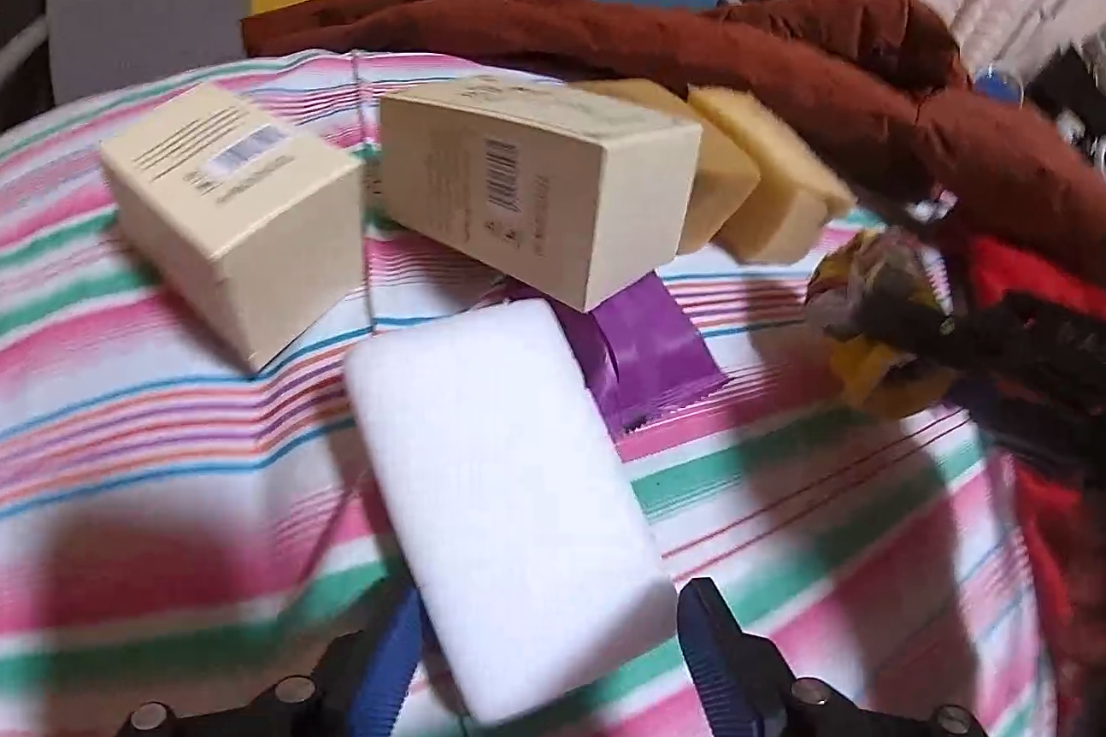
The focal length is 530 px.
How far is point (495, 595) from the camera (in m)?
0.112
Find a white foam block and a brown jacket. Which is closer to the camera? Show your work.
White foam block: at (505, 501), depth ≈ 11.7 cm
Brown jacket: at (734, 45), depth ≈ 23.1 cm
Depths: 11.7 < 23.1
Closer: white foam block
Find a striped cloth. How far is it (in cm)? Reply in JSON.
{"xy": [136, 448], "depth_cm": 12.2}
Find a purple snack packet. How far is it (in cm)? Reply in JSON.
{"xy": [650, 356], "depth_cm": 15.1}
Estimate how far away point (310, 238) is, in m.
0.125
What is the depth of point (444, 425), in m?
0.118
